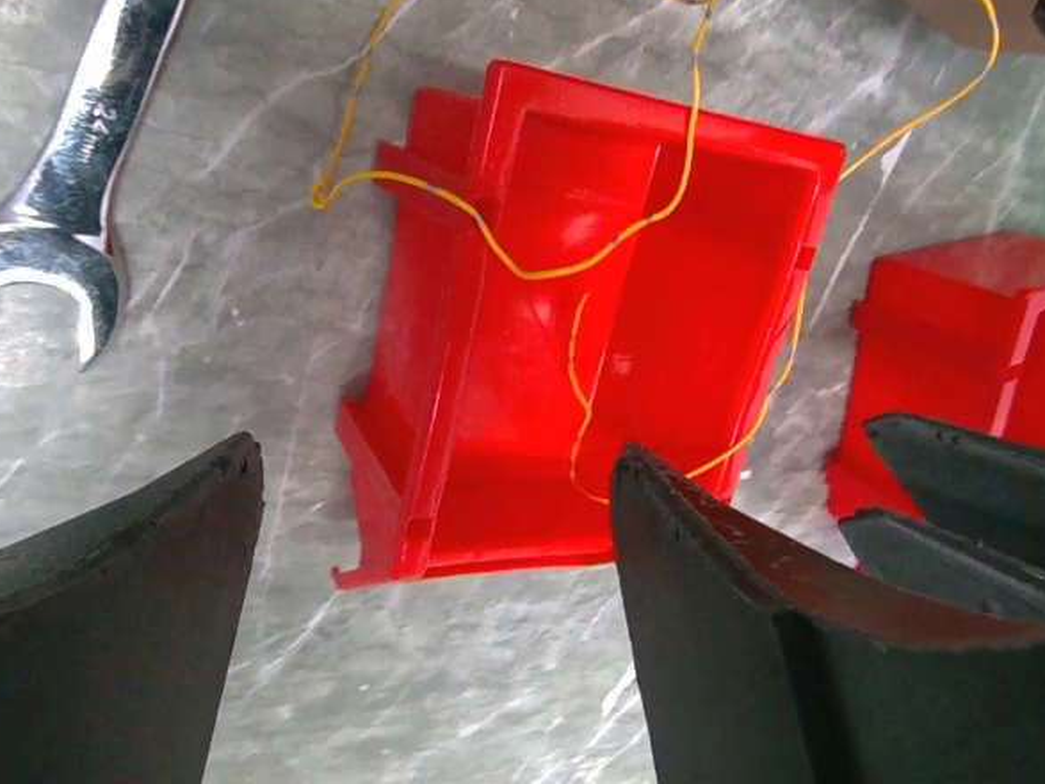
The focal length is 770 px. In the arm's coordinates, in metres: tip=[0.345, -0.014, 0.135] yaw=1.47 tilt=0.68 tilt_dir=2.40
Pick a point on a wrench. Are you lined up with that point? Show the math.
Wrench: at (43, 241)
Spot straight below the gripper: (288, 291)
Error right in the image ≈ -0.068 m
Error up in the image ≈ 0.024 m
Image right, in the arm's axes = (cos(yaw), sin(yaw)) = (cos(1.47), sin(1.47)) = (0.101, 0.995)
Image up, in the arm's axes = (-sin(yaw), cos(yaw)) = (-0.995, 0.101)
Move = error right × image right + error up × image up = -0.068 × (0.101, 0.995) + 0.024 × (-0.995, 0.101) = (-0.031, -0.065) m
Goal = tip + move = (0.345, -0.014) + (-0.031, -0.065) = (0.314, -0.079) m
Length of the move = √((-0.031)² + (-0.065)²) = 0.072 m
Lined up (within 0.02 m)? 0.072 ≥ 0.02, so no
